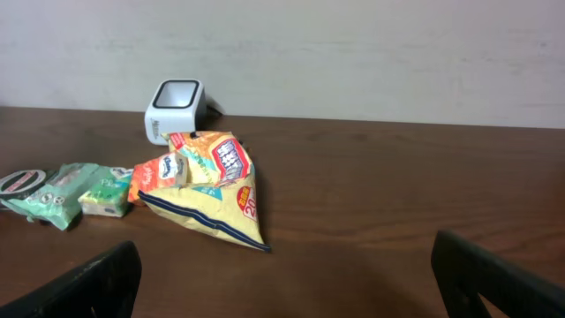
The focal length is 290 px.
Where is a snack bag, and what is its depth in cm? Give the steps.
Location: (163, 172)
Opposite edges: (129, 190), (186, 161)
Apparent size = √((186 - 129)² + (190 - 161)²) = 64 px
Physical size ≈ 7.8 cm
Distance = focal length · physical size / apparent size = 290 · 7.8 / 64 = 35.3 cm
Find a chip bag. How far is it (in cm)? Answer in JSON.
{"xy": [210, 206], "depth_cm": 27.8}
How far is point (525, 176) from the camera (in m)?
0.426
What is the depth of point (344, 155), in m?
0.481
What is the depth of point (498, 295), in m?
0.067
